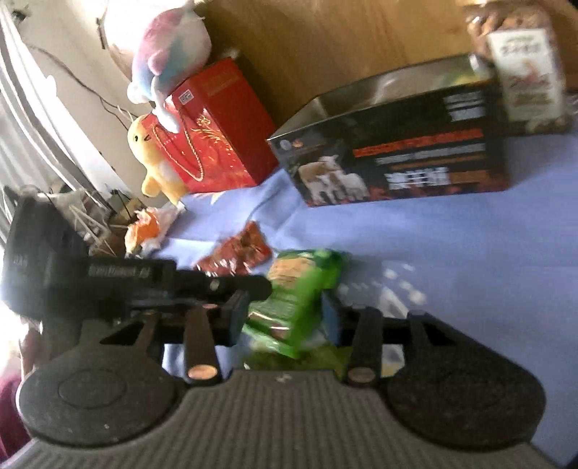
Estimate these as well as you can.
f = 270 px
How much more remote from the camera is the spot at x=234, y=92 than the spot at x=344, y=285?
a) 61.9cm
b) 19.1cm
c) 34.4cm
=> b)
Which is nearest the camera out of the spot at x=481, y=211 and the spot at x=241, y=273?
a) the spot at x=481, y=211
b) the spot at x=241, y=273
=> a)
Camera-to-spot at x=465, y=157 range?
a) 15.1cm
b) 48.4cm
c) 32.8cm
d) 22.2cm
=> a)
